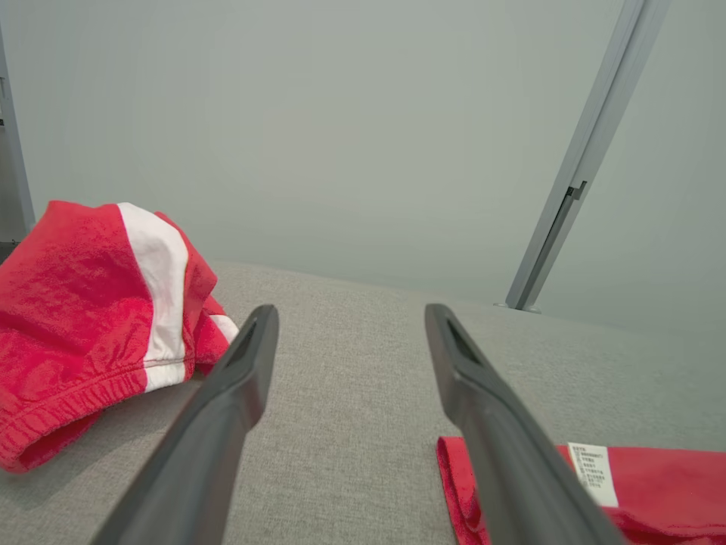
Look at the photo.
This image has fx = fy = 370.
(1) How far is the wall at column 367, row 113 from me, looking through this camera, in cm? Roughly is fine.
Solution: Roughly 60 centimetres
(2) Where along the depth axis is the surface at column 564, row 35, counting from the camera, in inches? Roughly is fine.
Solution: Roughly 22 inches
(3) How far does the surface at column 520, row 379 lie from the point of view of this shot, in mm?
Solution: Roughly 322 millimetres
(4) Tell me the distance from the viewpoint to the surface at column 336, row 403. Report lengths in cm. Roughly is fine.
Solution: Roughly 26 centimetres
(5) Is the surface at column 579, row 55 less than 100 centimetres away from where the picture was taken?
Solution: Yes
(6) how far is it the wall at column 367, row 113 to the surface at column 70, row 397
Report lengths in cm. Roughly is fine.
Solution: Roughly 55 centimetres
